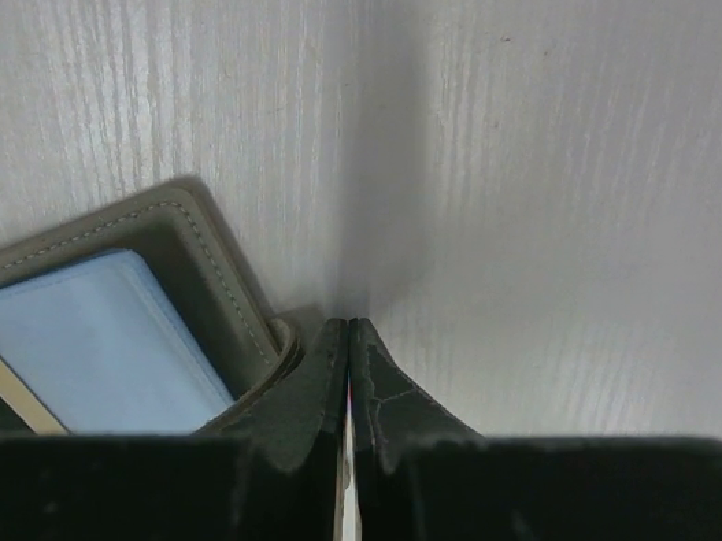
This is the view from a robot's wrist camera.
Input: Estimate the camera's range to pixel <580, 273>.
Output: Estimated at 0.147 metres.
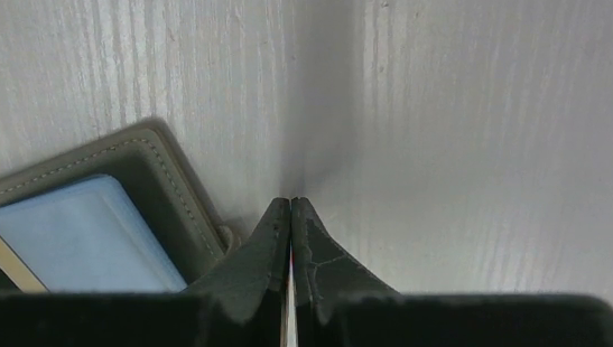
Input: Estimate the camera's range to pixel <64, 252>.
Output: Estimated at 0.154 metres.
